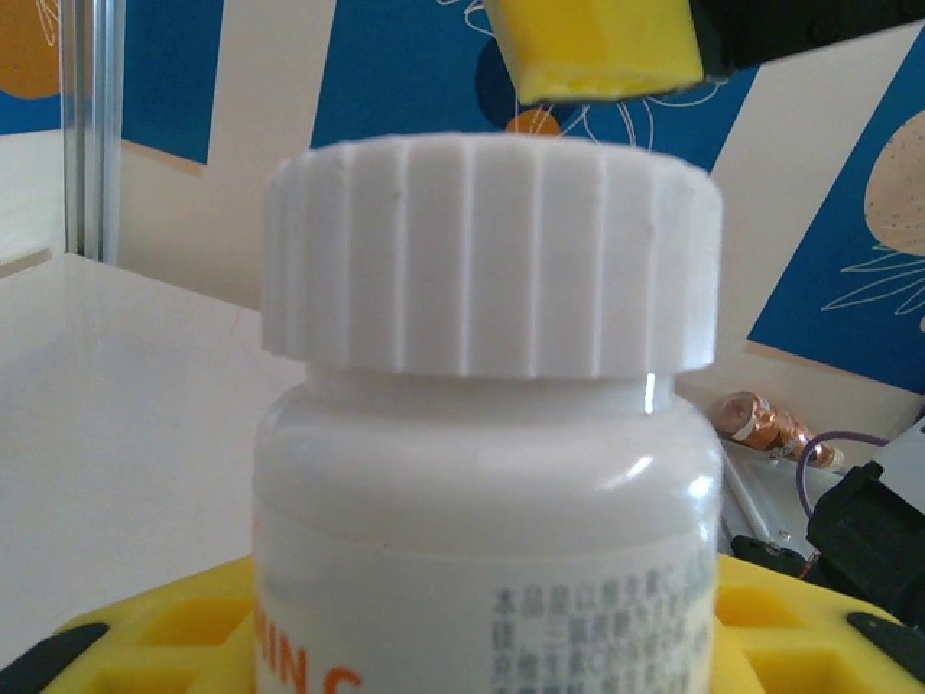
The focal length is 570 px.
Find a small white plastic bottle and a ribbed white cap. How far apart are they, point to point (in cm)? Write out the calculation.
Small white plastic bottle: at (486, 480), depth ~ 3.8 cm
Ribbed white cap: at (499, 256), depth ~ 3.7 cm
Gap across the image ~ 1.5 cm
Depth gap = 3.8 - 3.7 = 0.1 cm
Total distance = sqrt(gap across the image**2 + depth gap**2) = sqrt(1.5**2 + 0.1**2) = 1.5 cm
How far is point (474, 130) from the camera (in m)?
0.60
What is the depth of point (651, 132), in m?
0.57
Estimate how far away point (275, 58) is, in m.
0.58
